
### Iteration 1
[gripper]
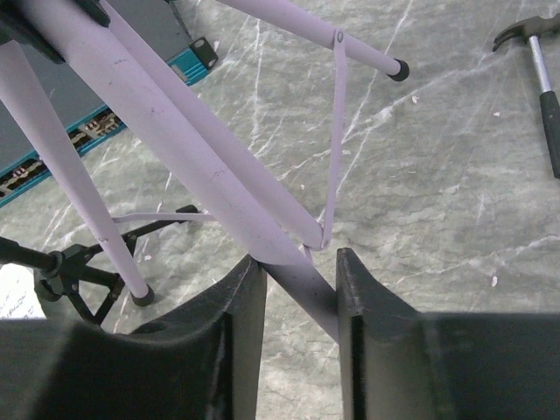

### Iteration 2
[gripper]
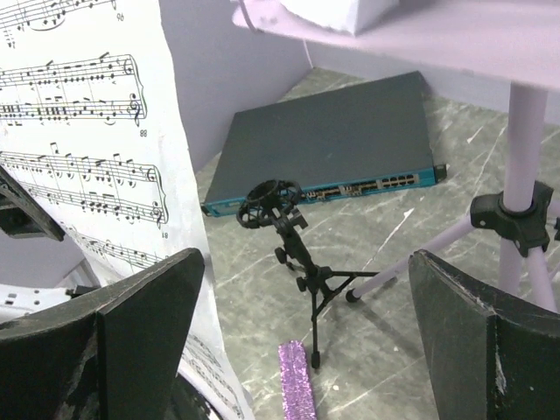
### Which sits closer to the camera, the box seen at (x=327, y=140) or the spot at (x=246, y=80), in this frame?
The box seen at (x=327, y=140).

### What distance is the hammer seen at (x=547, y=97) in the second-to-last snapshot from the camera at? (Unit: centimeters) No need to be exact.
30 centimetres.

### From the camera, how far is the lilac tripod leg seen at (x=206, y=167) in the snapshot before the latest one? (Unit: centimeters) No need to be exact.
11 centimetres.

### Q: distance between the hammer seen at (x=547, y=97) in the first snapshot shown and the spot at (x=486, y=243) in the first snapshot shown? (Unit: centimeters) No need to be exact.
14 centimetres.

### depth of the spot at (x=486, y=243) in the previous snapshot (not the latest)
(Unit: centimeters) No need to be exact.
29 centimetres.

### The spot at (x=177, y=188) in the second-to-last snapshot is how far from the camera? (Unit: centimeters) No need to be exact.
43 centimetres.

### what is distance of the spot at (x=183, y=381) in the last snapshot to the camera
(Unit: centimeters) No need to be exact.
60 centimetres.

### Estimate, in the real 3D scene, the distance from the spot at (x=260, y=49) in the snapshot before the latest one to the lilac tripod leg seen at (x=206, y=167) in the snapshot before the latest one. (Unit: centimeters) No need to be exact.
40 centimetres.

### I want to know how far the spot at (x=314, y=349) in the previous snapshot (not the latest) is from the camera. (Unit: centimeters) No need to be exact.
31 centimetres.

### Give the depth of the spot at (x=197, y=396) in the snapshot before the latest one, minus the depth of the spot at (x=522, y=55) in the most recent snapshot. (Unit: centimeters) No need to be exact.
-4 centimetres.

